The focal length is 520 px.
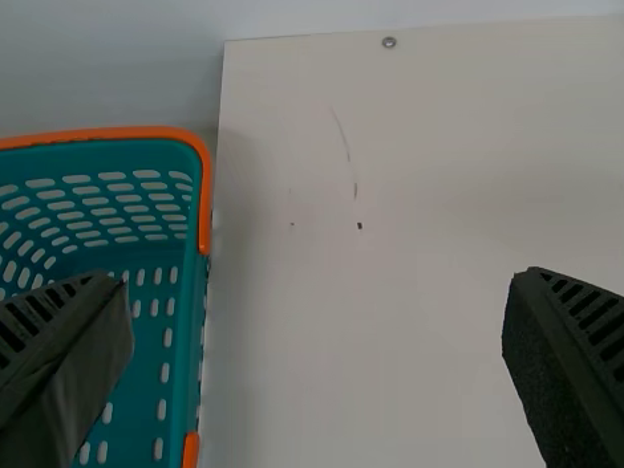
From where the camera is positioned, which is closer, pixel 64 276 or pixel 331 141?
pixel 331 141

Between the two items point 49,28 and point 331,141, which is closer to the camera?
point 331,141

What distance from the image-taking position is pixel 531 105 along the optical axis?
0.472 m

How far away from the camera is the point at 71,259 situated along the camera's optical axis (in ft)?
1.970

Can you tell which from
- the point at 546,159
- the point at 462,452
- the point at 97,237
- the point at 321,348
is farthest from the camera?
the point at 97,237

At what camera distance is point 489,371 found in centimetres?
37.7

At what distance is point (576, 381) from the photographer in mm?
78

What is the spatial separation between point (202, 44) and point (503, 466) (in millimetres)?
482

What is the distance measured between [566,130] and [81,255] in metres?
0.527

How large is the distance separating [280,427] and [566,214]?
28.9 centimetres

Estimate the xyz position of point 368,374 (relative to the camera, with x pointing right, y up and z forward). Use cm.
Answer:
(4.3, -10.7, 38.9)

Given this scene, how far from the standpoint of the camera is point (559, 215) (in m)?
0.422

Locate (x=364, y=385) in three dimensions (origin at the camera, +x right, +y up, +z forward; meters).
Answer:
(0.040, -0.114, 0.386)

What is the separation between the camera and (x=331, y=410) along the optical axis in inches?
15.03

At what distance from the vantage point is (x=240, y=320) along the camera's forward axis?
422 millimetres

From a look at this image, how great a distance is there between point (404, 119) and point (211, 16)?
0.714ft

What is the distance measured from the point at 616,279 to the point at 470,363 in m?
0.139

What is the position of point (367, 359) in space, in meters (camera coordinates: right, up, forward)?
(0.043, -0.097, 0.394)

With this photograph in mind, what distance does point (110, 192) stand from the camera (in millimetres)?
522

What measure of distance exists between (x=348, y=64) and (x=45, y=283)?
398mm

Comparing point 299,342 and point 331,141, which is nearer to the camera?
point 299,342

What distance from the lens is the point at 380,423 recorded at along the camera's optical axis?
0.373m

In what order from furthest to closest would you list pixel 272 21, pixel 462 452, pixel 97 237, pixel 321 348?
pixel 97 237 > pixel 272 21 > pixel 321 348 > pixel 462 452
